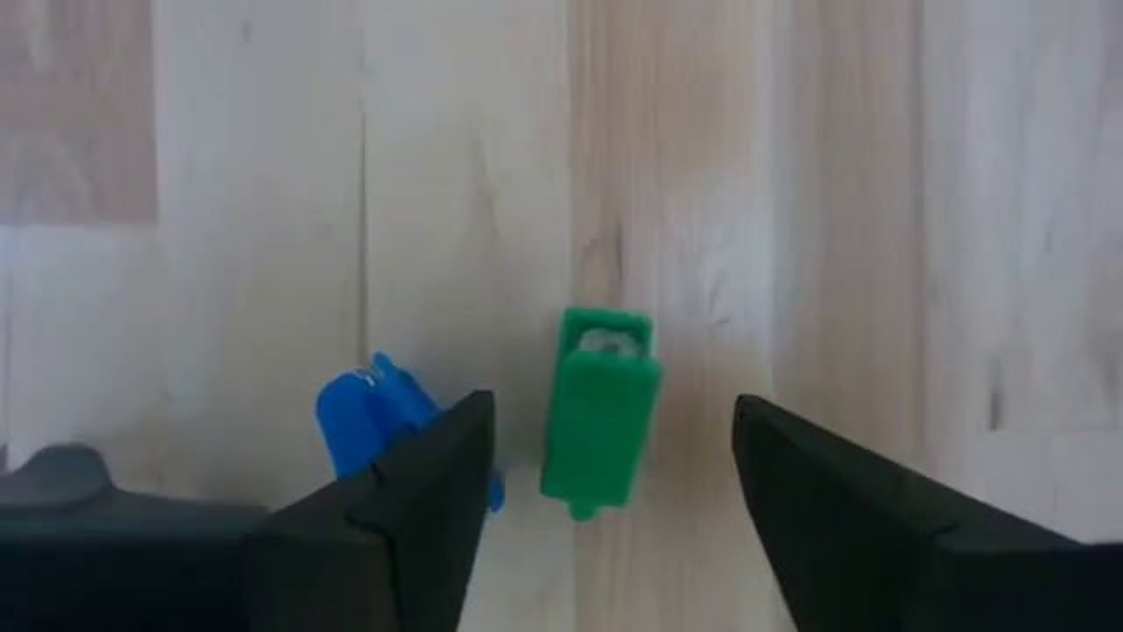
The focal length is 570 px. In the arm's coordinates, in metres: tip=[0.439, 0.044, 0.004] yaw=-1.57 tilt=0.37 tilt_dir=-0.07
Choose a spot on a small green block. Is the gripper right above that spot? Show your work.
Small green block: at (606, 369)
Where the gripper would land: (619, 416)
Error right in the image ~ -0.004 m
Error up in the image ~ 0.010 m
Image right, in the arm's axes = (cos(yaw), sin(yaw)) = (cos(-1.57), sin(-1.57)) = (0.001, -1.000)
Image up, in the arm's axes = (-sin(yaw), cos(yaw)) = (1.000, 0.001)
Move = error right * image right + error up * image up = -0.004 * (0.001, -1.000) + 0.010 * (1.000, 0.001) = (0.010, 0.004) m
Target = tip + move = (0.439, 0.044) + (0.010, 0.004) = (0.449, 0.048) m
Length of the move = sqrt(0.010**2 + 0.004**2) = 0.011 m
Lined up (within 0.02 m)? 0.011 < 0.02, so yes
